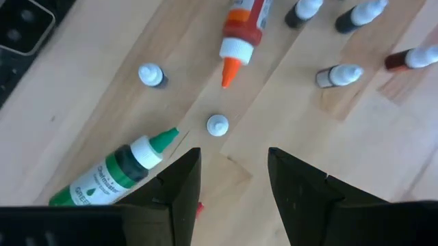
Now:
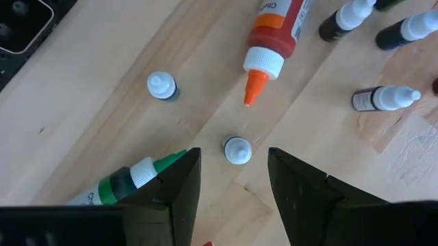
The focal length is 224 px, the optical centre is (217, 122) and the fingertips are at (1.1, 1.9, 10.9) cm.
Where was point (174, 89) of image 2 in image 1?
[162, 77]
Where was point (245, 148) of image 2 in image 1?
[222, 121]
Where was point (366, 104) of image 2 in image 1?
[326, 81]
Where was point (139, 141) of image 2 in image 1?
[136, 122]
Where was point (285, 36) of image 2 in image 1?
[252, 28]
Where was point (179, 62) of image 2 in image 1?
[166, 54]
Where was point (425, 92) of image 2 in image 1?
[378, 68]
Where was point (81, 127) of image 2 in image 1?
[86, 114]
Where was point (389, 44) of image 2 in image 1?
[345, 29]
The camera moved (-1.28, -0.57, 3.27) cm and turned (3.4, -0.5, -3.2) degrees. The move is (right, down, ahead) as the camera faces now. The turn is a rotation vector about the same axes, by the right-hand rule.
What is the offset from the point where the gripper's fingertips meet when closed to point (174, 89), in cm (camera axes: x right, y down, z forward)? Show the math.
In image 1: (162, 77)
Lens distortion: small
Without the rotation = (162, 77) rotated by (-3.4, 0.5, 3.2) degrees = (167, 88)
Parallax in x = 167 - 174 = -7 px, too small to triangulate
Estimated depth ≈ 15.7 cm
Right of the camera = (x - centre x) × depth / focal length = (174 - 217) × 15.7 / 224 = -3.0 cm
Down from the camera = (y - centre y) × depth / focal length = (89 - 122) × 15.7 / 224 = -2.3 cm
From the fingertips = (right, down, depth) - fingertips = (-3.0, -2.3, 15.7) - (1.1, 1.9, 10.9) = (-4.1, -4.2, 4.8) cm
Is that point where the fingertips would close? no
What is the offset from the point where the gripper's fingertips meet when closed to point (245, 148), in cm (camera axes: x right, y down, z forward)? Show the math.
In image 1: (222, 121)
Lens distortion: small
Without the rotation = (222, 121) rotated by (-3.4, 0.5, 3.2) degrees = (224, 135)
Parallax in x = 224 - 245 = -21 px
Pixels from centre = 224 - 217 = 7 px
Depth = (focal length × move right - pixels from centre × move ahead) / parallax = (224 × (-1.28) - 7 × 3.27) / (-21) = (-286.72 - 22.89) / (-21) = -309.61 / (-21) = 14.7 cm
Right of the camera = (x - centre x) × depth / focal length = (245 - 217) × 14.7 / 224 = 1.8 cm
Down from the camera = (y - centre y) × depth / focal length = (148 - 122) × 14.7 / 224 = 1.7 cm
From the fingertips = (right, down, depth) - fingertips = (1.8, 1.7, 14.7) - (1.1, 1.9, 10.9) = (0.7, -0.2, 3.8) cm
Is that point where the fingertips would close? no
